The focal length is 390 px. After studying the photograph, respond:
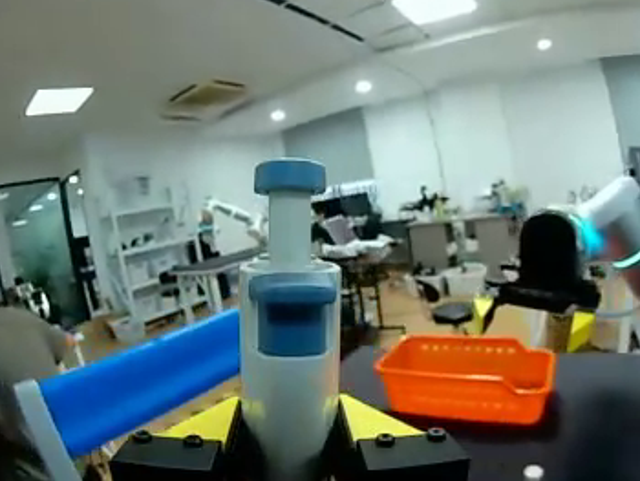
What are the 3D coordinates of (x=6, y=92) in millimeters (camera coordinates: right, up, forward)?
(-2658, 1333, 2358)

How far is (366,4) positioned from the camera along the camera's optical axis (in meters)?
2.688

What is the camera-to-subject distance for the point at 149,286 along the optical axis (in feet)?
14.435

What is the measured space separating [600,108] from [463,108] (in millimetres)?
1956

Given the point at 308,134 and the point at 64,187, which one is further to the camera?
the point at 308,134

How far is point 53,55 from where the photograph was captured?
7.143 feet

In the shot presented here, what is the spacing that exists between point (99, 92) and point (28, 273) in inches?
123.09

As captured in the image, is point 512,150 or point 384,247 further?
point 512,150

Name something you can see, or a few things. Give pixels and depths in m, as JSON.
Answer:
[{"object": "pipette", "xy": [289, 401], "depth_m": 0.086}]

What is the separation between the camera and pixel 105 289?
176.76 inches

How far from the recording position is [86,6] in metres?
1.772

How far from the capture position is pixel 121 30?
2227mm

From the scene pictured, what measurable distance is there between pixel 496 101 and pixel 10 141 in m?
6.193

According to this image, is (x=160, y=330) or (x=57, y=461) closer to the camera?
(x=57, y=461)

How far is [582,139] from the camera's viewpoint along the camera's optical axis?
4071 millimetres

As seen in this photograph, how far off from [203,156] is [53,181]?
7.981 feet

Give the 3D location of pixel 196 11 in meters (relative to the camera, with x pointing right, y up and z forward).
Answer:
(-0.834, 1.636, 2.312)

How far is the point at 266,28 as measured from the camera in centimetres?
284.4
